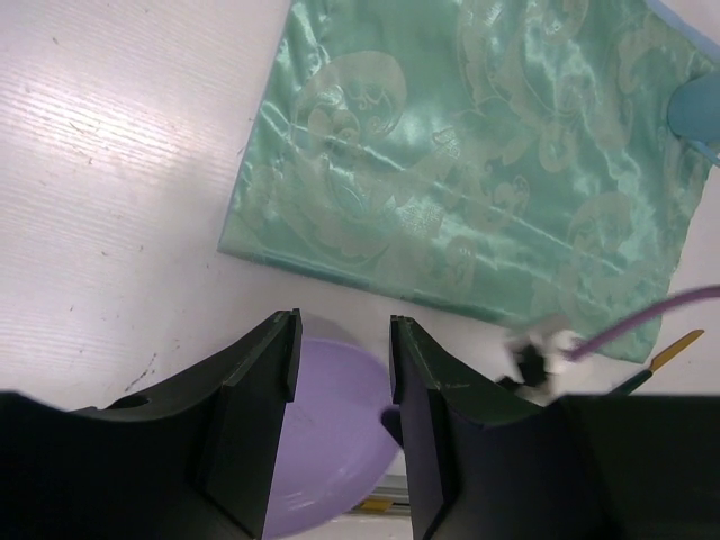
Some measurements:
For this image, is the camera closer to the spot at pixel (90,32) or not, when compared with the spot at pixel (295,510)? Yes.
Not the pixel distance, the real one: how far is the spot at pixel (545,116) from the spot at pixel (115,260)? ~0.422 m.
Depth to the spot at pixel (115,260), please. ~0.340 m.
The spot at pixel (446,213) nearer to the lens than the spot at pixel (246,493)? No.
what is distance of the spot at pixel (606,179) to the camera ~0.496 m.
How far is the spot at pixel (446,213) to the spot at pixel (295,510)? ~0.310 m.
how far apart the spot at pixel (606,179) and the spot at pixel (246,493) ~0.526 m.
